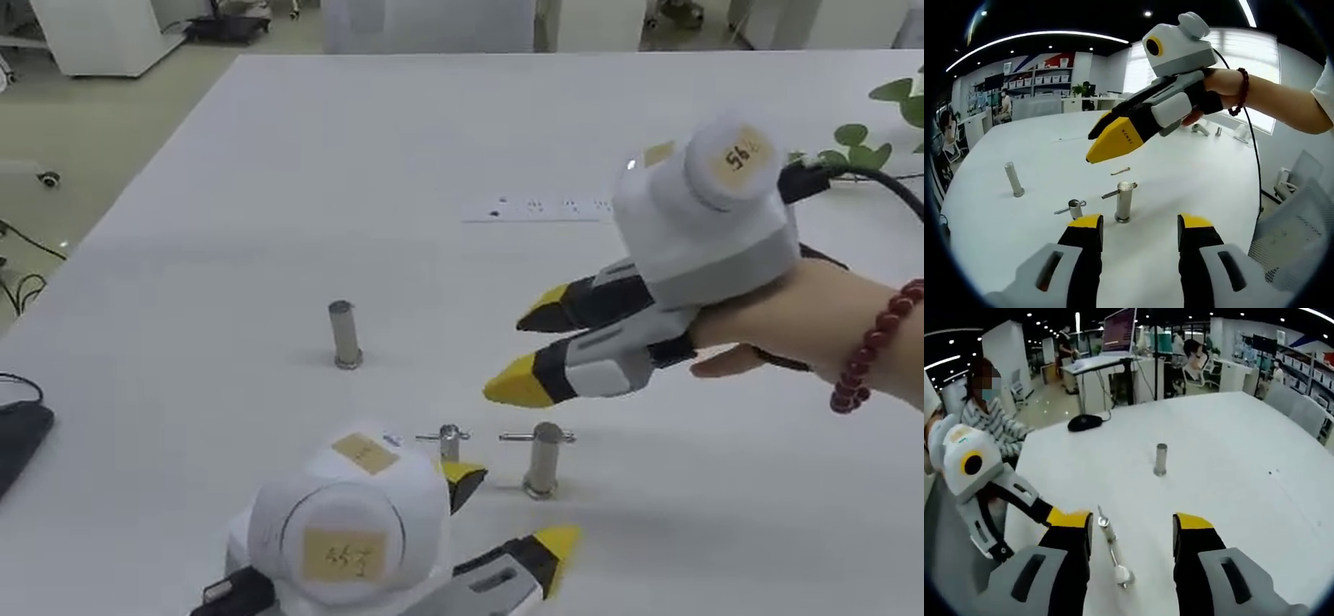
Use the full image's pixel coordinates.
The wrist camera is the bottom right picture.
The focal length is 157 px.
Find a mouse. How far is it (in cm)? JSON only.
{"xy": [1082, 422], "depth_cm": 45.1}
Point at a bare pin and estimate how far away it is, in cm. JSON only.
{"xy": [1161, 459], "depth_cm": 27.7}
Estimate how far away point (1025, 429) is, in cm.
79.4
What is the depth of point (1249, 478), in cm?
26.0
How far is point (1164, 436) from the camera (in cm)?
40.6
